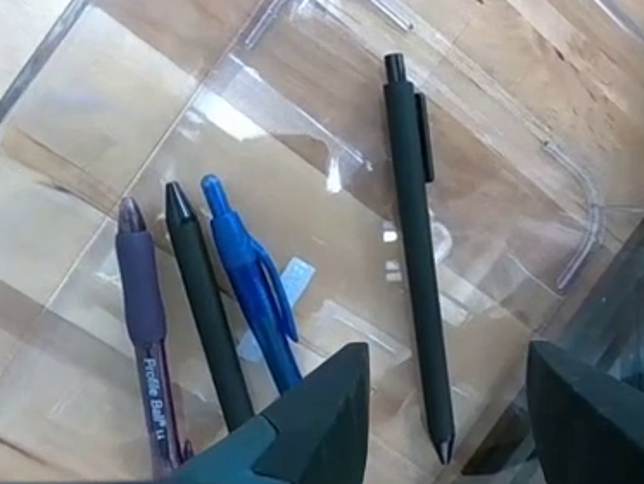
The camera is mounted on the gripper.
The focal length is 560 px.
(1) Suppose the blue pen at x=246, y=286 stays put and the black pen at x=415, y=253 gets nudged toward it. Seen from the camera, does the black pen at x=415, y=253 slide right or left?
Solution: left
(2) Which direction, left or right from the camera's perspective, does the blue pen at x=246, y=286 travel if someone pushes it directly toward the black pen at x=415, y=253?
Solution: right
